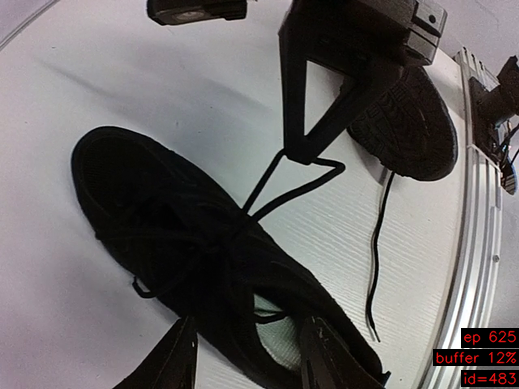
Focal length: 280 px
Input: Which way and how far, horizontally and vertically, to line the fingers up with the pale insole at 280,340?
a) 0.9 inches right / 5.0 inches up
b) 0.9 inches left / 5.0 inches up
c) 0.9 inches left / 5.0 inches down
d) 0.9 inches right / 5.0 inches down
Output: d) 0.9 inches right / 5.0 inches down
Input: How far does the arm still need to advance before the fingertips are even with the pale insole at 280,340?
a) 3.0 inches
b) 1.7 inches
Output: a) 3.0 inches
